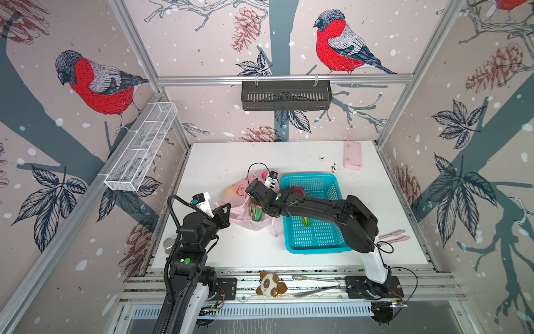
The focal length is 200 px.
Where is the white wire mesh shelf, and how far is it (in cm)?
(132, 164), 73.9 cm
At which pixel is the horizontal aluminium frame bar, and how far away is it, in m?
(160, 80), 0.963 m
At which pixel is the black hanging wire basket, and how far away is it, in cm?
(272, 95), 110.0 cm
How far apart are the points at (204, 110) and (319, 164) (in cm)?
71.4
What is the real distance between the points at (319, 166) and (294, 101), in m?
0.380
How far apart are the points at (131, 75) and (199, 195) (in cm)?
59.0
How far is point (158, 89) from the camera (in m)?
0.978
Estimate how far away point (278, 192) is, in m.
0.677
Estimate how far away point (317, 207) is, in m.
0.561
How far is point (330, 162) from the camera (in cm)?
115.5
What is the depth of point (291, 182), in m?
0.983
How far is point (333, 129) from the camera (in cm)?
123.2
